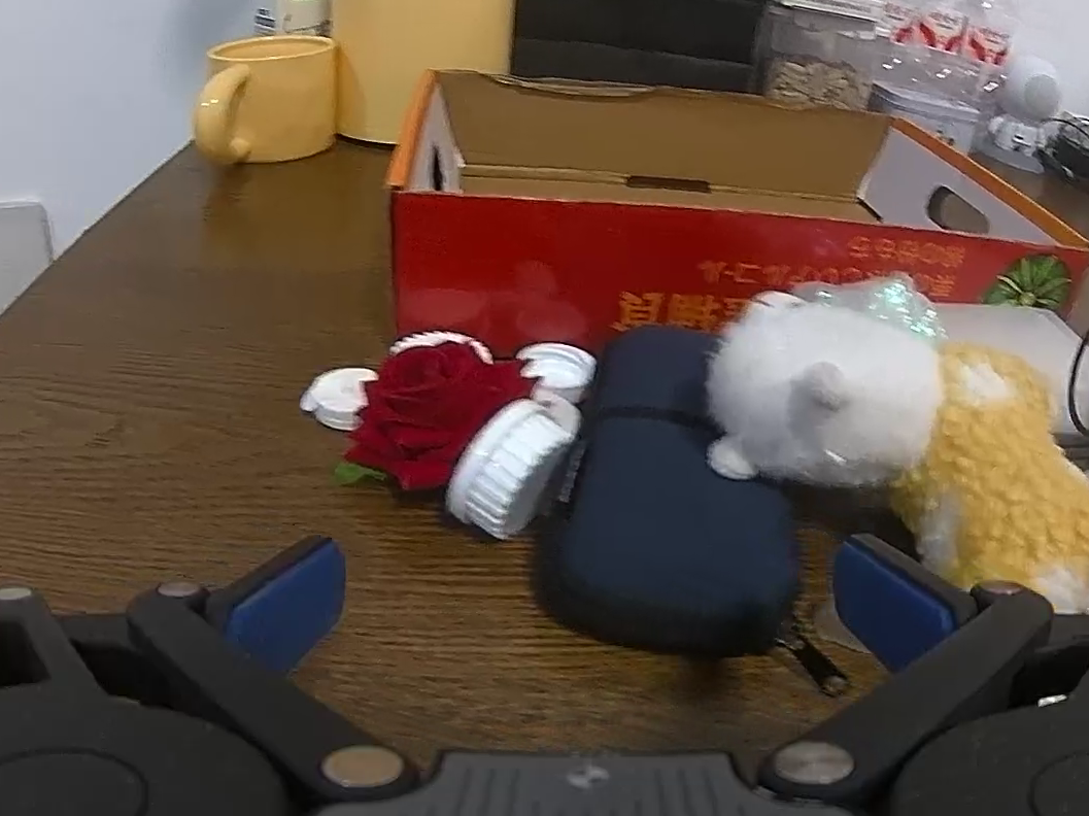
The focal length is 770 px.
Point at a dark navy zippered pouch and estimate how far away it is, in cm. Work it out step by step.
Pixel: (665, 500)
Edges: (567, 475), (793, 509)
Size in the image = √((793 - 567)² + (509 - 475)²) = 229 px
Real size ≈ 6.7 cm
Depth = focal length × real size / size in the image = 770 × 6.7 / 229 = 22.5 cm
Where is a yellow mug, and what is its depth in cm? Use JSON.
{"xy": [271, 98], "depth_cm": 47.1}
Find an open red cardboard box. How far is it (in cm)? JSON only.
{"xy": [699, 262], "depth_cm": 29.4}
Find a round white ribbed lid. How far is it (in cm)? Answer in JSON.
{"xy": [509, 469], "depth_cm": 20.7}
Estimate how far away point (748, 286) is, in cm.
30.4
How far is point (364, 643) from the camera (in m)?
0.189
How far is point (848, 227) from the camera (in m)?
0.293
